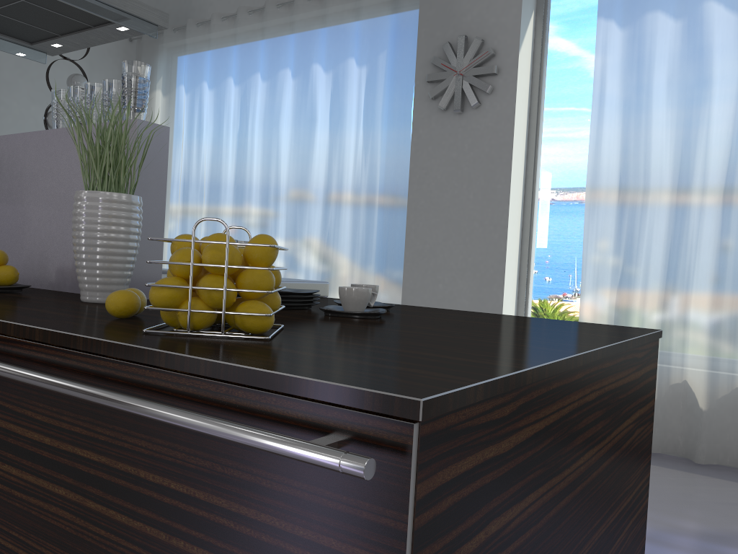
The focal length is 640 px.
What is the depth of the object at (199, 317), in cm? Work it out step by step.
Edges: (177, 314), (216, 314)
True size ≈ 6.0 cm
Size in the image = 216 - 177 = 39 px
Distance from the camera = focal length × true size / size in the image = 640 × 6.0 / 39 = 98.5 cm
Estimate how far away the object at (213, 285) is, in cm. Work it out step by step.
Edges: (197, 292), (234, 283)
True size ≈ 6.0 cm
Size in the image = √((234 - 197)² + (292 - 283)²) = 38 px
Distance from the camera = focal length × true size / size in the image = 640 × 6.0 / 38 = 101.1 cm
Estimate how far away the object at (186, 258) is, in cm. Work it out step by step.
Edges: (186, 247), (186, 280)
True size ≈ 5.1 cm
Size in the image = 280 - 247 = 33 px
Distance from the camera = focal length × true size / size in the image = 640 × 5.1 / 33 = 98.9 cm
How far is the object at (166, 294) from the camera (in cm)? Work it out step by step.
Edges: (149, 292), (188, 292)
True size ≈ 5.9 cm
Size in the image = 188 - 149 = 39 px
Distance from the camera = focal length × true size / size in the image = 640 × 5.9 / 39 = 96.8 cm
